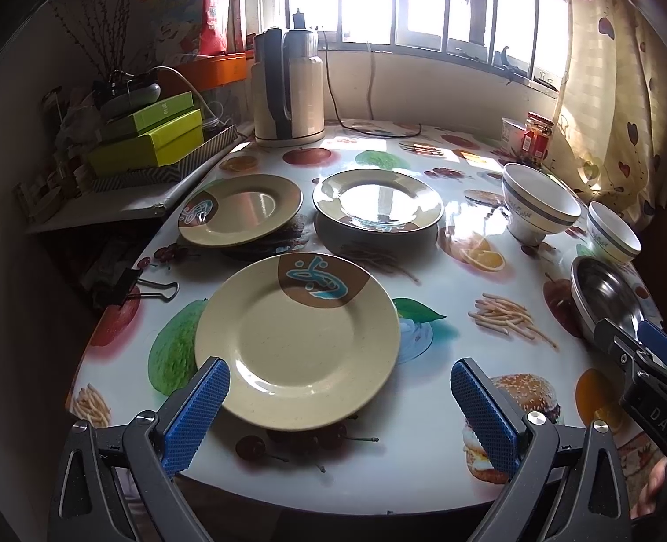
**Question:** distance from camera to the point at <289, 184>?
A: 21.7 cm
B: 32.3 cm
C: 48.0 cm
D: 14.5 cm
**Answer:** B

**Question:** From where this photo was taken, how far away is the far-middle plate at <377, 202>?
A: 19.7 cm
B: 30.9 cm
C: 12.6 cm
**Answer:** B

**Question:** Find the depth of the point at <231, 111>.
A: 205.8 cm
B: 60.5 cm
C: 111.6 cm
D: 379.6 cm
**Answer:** B

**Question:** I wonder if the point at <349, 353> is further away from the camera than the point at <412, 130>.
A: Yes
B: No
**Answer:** B

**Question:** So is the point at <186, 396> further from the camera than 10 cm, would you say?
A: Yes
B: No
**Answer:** B

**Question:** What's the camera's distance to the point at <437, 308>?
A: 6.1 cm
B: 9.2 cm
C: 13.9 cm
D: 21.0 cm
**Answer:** D

